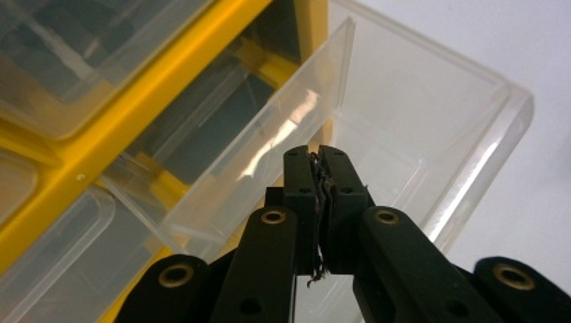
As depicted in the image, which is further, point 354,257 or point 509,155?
point 509,155

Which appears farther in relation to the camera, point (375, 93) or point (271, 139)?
point (375, 93)

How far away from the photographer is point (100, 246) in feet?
0.427

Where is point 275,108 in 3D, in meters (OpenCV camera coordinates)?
(-0.004, -0.022, 0.120)

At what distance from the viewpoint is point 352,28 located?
129 millimetres

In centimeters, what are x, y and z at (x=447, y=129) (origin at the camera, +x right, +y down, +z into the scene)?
(7.9, -1.6, 14.2)

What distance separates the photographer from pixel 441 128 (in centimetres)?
14.5

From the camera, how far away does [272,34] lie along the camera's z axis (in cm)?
18.1

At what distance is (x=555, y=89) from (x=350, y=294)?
296 millimetres

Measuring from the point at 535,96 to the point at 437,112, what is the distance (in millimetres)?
252

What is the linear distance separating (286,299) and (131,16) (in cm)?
9.2

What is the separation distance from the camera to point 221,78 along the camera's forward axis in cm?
21.3

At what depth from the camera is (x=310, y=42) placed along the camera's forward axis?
16.5 cm

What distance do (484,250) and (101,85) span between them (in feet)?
1.001

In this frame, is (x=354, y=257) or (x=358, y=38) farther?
(x=358, y=38)

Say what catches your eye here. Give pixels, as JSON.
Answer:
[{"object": "clear drawer", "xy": [430, 127]}]

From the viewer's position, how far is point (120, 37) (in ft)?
0.294

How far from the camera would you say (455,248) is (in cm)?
26.1
